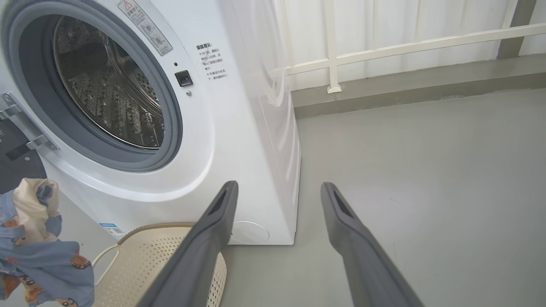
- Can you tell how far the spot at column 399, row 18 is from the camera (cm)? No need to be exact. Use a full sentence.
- Relative to the camera, the spot at column 399, row 18 sits at a depth of 94 cm.
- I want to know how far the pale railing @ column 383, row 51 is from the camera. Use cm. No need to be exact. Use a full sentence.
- The range from the camera to the pale railing @ column 383, row 51 is 100 cm.
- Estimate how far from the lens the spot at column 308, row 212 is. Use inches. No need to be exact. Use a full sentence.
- The depth of the spot at column 308, row 212 is 25 in.
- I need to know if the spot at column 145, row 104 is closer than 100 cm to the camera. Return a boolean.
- true
